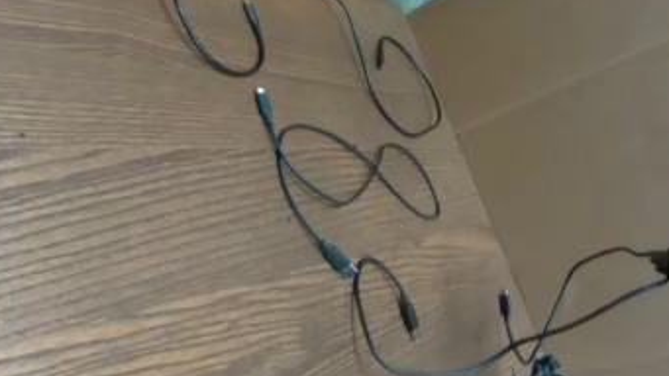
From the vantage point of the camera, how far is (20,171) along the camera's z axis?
0.379 metres

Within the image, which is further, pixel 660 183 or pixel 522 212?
pixel 522 212

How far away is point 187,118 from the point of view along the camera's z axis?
20.85 inches

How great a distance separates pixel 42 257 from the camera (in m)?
0.370

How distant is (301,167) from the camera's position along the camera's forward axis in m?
0.644

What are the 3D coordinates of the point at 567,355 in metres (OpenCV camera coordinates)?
(0.320, 0.234, 0.958)

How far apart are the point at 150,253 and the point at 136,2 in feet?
0.752

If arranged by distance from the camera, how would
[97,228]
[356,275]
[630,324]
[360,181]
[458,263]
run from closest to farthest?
[97,228] < [356,275] < [360,181] < [458,263] < [630,324]

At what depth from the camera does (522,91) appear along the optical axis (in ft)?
3.236

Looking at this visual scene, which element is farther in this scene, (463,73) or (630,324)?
(463,73)

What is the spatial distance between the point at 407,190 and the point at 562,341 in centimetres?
34.1

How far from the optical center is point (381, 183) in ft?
2.526

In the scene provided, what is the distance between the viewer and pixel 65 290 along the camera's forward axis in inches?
14.83

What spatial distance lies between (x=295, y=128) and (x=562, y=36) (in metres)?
0.492

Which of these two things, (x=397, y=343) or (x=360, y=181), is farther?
(x=360, y=181)

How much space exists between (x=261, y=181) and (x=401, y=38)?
50.5 centimetres

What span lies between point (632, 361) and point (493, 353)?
205 millimetres

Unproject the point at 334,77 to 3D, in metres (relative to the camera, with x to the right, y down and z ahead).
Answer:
(-0.002, -0.134, 0.779)

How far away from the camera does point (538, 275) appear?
3.201ft

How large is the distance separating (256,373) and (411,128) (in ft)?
1.631

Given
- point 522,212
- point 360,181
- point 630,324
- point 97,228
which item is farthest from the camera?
point 522,212

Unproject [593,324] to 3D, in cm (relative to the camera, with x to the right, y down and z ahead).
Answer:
(34.6, 18.5, 93.8)

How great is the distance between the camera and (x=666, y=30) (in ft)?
2.931
